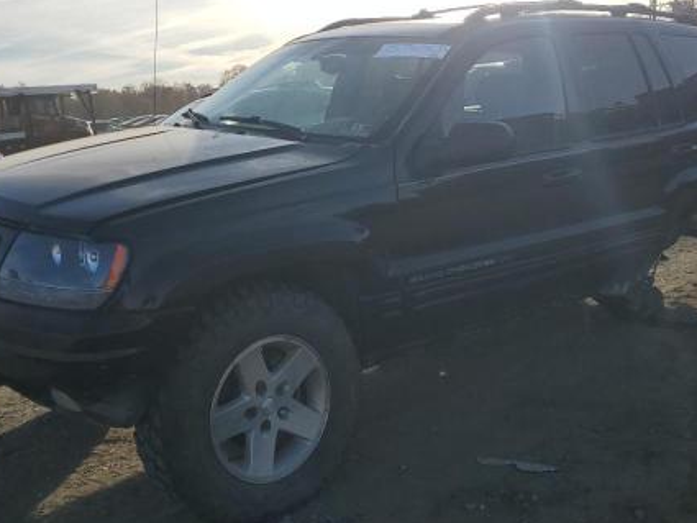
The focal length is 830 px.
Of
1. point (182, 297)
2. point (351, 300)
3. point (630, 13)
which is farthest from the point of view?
point (630, 13)

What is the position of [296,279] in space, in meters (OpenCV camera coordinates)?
(-0.21, 0.07, 3.39)

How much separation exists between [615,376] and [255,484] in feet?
7.91

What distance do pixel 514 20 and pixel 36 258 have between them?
2635 mm

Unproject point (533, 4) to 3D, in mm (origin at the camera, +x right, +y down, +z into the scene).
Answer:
(999, -1390, 4506)

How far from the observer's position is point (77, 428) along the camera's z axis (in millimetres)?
4270

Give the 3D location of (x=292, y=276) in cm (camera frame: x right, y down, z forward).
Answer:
(-23, 6, 336)

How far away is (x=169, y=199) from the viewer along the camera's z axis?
3.03 metres

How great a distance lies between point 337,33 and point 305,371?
6.85ft

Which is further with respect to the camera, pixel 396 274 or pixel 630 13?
pixel 630 13

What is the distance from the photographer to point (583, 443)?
397 centimetres

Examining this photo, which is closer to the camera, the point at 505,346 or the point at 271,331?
the point at 271,331

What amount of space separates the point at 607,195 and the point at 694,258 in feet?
10.4

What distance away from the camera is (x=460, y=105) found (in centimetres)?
388

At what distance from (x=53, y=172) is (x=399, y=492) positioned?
6.53 feet

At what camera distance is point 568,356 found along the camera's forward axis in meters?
5.07

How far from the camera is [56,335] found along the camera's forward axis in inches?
111

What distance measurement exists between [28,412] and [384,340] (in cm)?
210

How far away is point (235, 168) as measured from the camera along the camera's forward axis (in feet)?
11.0

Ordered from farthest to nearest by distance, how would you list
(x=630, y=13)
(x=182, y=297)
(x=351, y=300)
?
(x=630, y=13) → (x=351, y=300) → (x=182, y=297)

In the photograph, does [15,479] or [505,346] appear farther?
[505,346]

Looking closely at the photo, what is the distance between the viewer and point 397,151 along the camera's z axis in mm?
3617

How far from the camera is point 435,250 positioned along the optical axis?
3.78m
